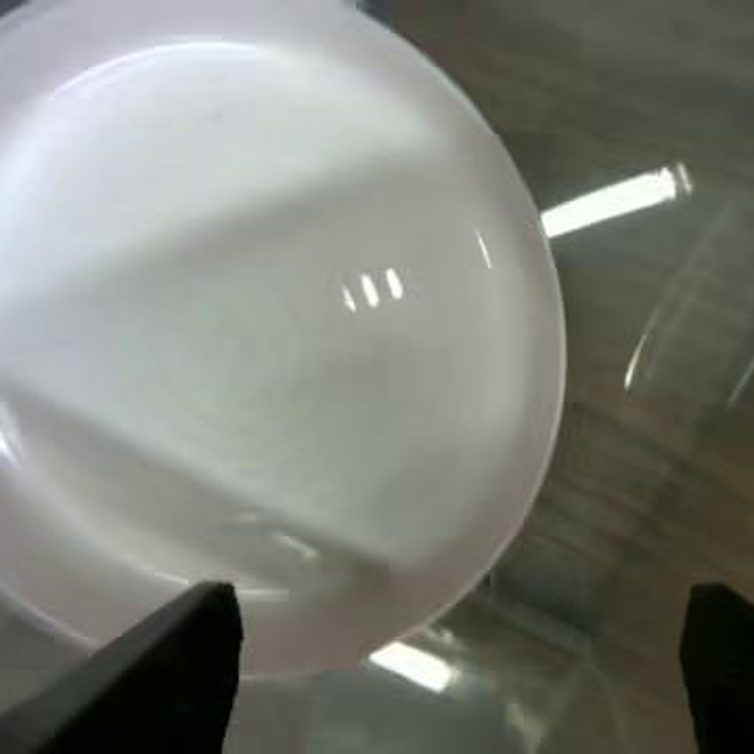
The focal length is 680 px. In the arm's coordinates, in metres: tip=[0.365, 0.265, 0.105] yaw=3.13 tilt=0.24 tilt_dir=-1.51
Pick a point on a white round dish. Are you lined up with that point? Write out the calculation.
White round dish: pixel (212, 311)
Where the gripper would land: (457, 440)
Gap right in the picture ≈ -0.065 m
Gap up in the picture ≈ 0.034 m
Picture right, in the arm's axes = (cos(yaw), sin(yaw)) = (cos(3.13), sin(3.13)) = (-1.000, 0.012)
Picture up, in the arm's axes = (-sin(yaw), cos(yaw)) = (-0.012, -1.000)
Move = gap right × picture right + gap up × picture up = -0.065 × (-1.000, 0.012) + 0.034 × (-0.012, -1.000) = (0.065, -0.035) m
New position = tip + move = (0.365, 0.265) + (0.065, -0.035) = (0.430, 0.230) m
Distance to move = √(0.065² + (-0.035)²) = 0.074 m
Lined up (within 0.02 m)? 0.074 ≥ 0.02, so no
